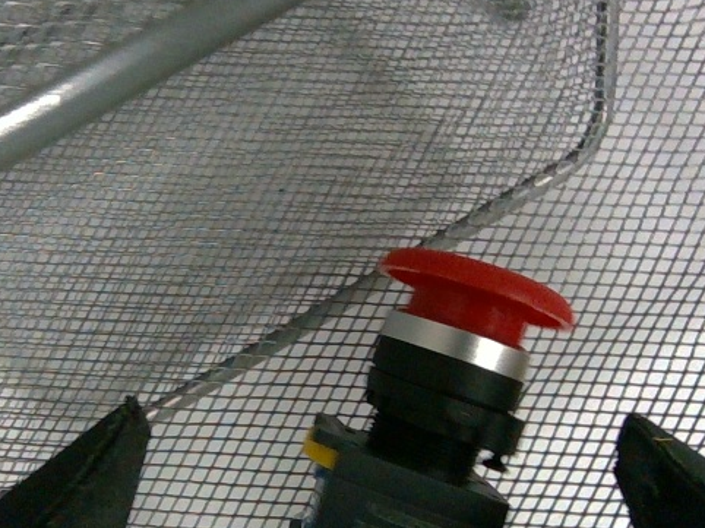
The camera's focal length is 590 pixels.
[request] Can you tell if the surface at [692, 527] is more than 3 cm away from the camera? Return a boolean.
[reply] True
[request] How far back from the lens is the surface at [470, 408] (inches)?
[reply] 4.3 in
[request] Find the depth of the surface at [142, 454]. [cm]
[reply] 9.8 cm
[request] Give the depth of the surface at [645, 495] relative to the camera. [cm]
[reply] 9.4 cm
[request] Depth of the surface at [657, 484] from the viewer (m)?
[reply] 0.091 m
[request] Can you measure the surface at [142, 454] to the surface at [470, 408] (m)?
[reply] 0.059 m
